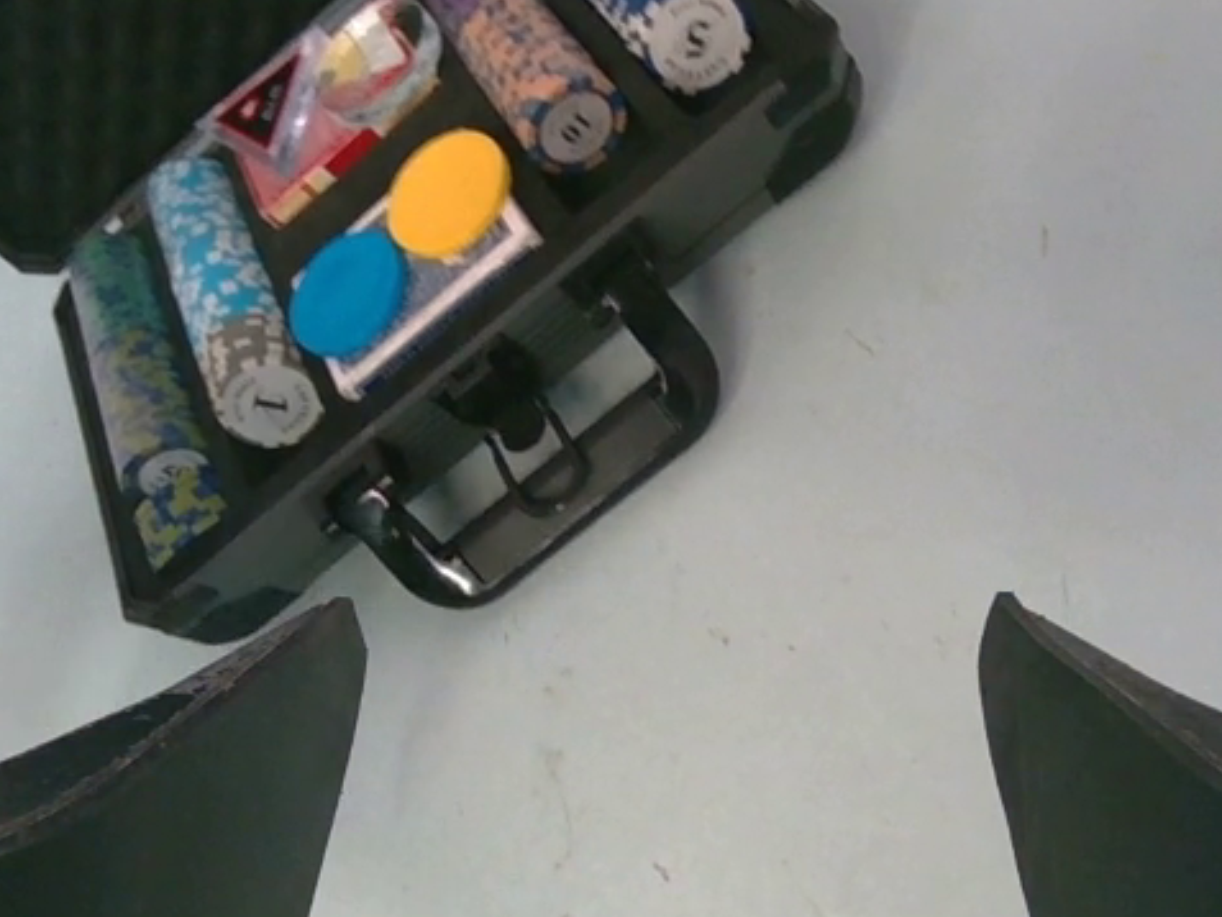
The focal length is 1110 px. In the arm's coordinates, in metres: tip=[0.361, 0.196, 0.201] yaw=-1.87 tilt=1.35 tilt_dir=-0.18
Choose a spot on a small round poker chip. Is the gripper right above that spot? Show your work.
Small round poker chip: pixel (347, 288)
Spot straight below the gripper: (988, 818)
Error right in the image ≈ -0.194 m
Error up in the image ≈ 0.191 m
Image right, in the arm's axes = (cos(yaw), sin(yaw)) = (cos(-1.87), sin(-1.87)) = (-0.295, -0.956)
Image up, in the arm's axes = (-sin(yaw), cos(yaw)) = (0.956, -0.295)
Move = error right × image right + error up × image up = -0.194 × (-0.295, -0.956) + 0.191 × (0.956, -0.295) = (0.240, 0.129) m
Target = tip + move = (0.361, 0.196) + (0.240, 0.129) = (0.601, 0.325) m
Length of the move = √(0.240² + 0.129²) = 0.272 m
Lined up (within 0.02 m)? 0.272 ≥ 0.02, so no
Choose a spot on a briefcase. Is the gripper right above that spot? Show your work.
Briefcase: pixel (370, 131)
Spot straight below the gripper: (988, 818)
Error right in the image ≈ -0.200 m
Error up in the image ≈ 0.272 m
Image right, in the arm's axes = (cos(yaw), sin(yaw)) = (cos(-1.87), sin(-1.87)) = (-0.295, -0.956)
Image up, in the arm's axes = (-sin(yaw), cos(yaw)) = (0.956, -0.295)
Move = error right × image right + error up × image up = -0.200 × (-0.295, -0.956) + 0.272 × (0.956, -0.295) = (0.319, 0.111) m
Target = tip + move = (0.361, 0.196) + (0.319, 0.111) = (0.680, 0.307) m
Length of the move = √(0.319² + 0.111²) = 0.338 m
Lined up (within 0.02 m)? 0.338 ≥ 0.02, so no
